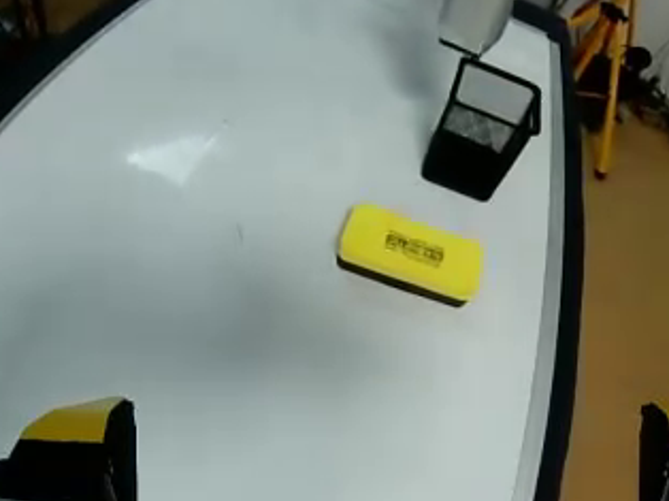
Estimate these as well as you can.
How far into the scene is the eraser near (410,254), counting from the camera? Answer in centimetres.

33.8 centimetres.

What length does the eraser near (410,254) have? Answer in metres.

It measures roughly 0.112 metres.

